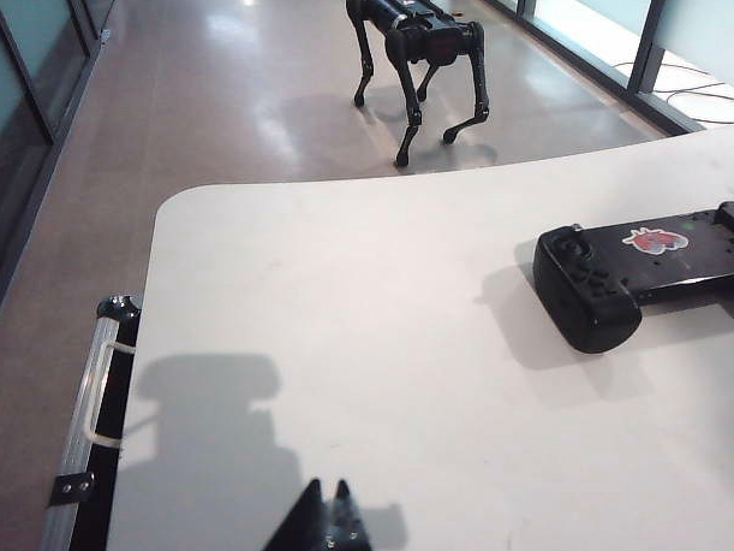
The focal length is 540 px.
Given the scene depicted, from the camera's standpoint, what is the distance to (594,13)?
245.7 centimetres

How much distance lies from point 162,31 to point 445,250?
10.297 ft

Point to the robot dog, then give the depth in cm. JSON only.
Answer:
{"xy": [417, 52], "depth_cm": 169.0}

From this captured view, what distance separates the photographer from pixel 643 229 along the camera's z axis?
45.3cm

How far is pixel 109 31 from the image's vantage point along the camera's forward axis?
309.2 cm

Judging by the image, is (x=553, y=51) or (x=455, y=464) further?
(x=553, y=51)

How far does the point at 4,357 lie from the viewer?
134.0 centimetres

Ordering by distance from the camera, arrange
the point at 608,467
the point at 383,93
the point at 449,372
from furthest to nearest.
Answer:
the point at 383,93, the point at 449,372, the point at 608,467

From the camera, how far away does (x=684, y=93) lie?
7.200 feet

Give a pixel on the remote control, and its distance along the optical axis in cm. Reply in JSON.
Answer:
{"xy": [633, 273], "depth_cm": 41.0}

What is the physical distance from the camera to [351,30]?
3008 mm

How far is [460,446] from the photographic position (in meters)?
0.339

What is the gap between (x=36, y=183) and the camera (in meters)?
1.851

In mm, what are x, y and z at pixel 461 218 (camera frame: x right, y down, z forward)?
(91, -55, 520)

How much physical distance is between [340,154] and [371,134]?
0.637ft

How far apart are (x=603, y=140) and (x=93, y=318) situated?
1.800 meters

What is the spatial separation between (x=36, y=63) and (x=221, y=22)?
1.327 meters

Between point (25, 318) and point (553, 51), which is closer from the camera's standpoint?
point (25, 318)

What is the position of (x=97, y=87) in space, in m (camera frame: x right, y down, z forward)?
(-1.219, -0.852, 2.522)
